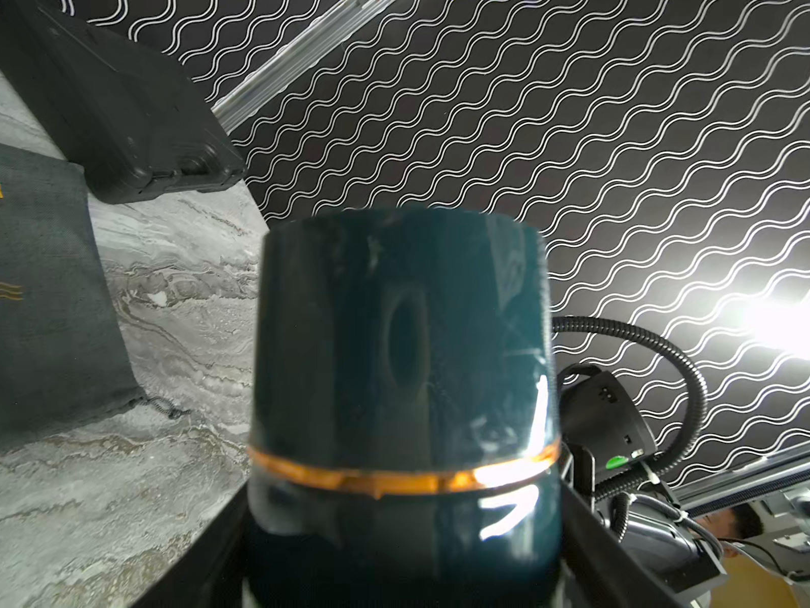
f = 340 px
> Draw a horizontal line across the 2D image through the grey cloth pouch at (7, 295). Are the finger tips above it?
No.
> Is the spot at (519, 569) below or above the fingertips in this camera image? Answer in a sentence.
The spot at (519, 569) appears below the fingertips in the camera image.
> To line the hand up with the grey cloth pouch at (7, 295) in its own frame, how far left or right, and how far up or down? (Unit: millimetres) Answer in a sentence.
To line the gripper up with the grey cloth pouch at (7, 295) in its own frame, it should move 311 mm to the left and 36 mm down.
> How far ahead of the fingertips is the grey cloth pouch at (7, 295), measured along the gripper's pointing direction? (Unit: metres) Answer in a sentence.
To be level with the grey cloth pouch at (7, 295), the gripper must still advance 0.171 m.
